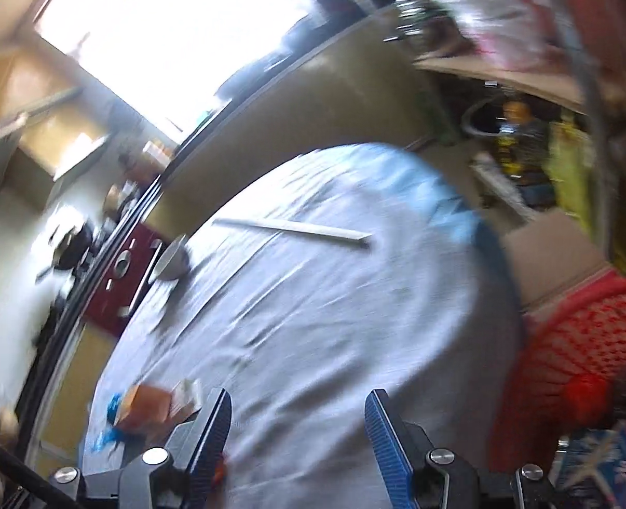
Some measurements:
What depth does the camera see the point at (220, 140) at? 147.1 cm.
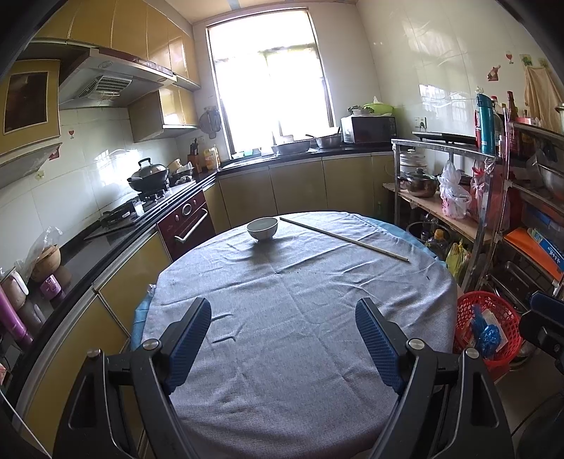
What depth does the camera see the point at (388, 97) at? 161.4 cm.
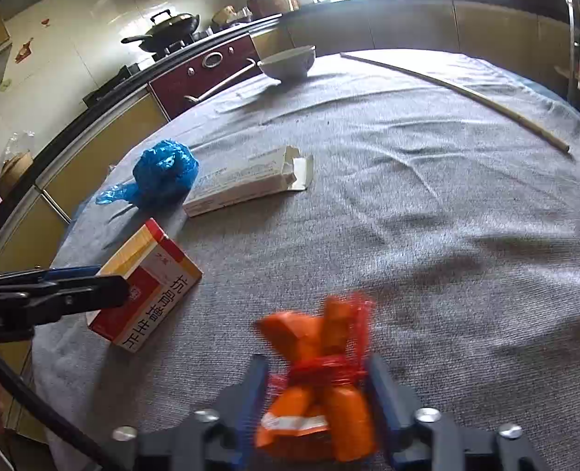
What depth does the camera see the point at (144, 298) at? 16.8 cm.
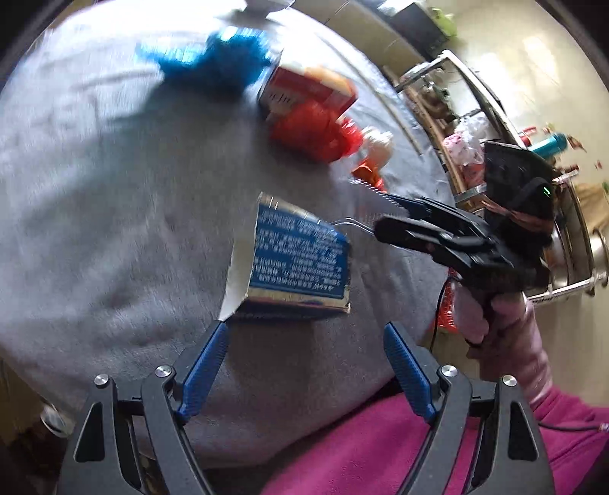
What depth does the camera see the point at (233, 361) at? 13.5 cm.
